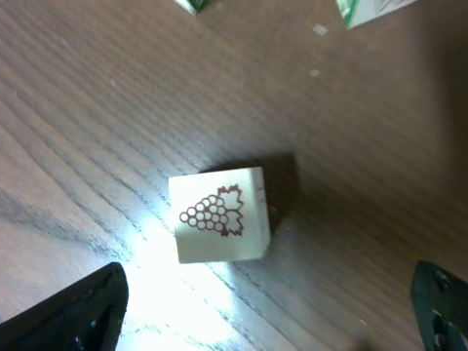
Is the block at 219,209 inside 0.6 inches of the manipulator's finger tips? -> Nope.
